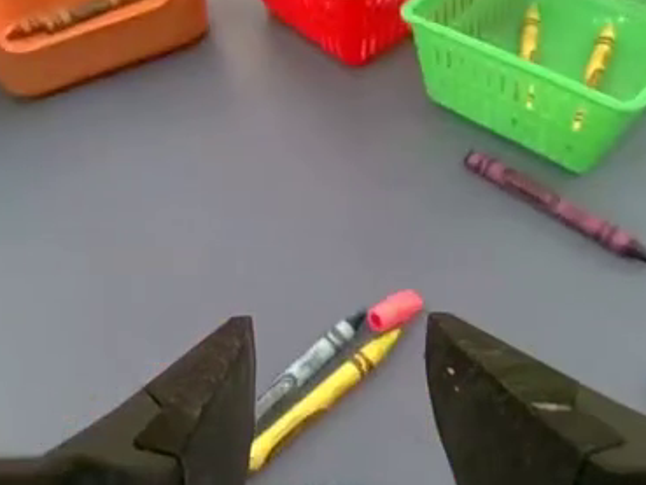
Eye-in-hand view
Input: If I'm looking through this camera, how far away is pixel (298, 331)?
Output: I'd say 23.9 centimetres.
Input: how far is the yellow crayon seen at (317, 398) from pixel (44, 363) in real life
Output: That's roughly 12.2 centimetres.
Input: what depth is the yellow crayon seen at (317, 398) at
Output: Roughly 21.3 centimetres from the viewpoint.
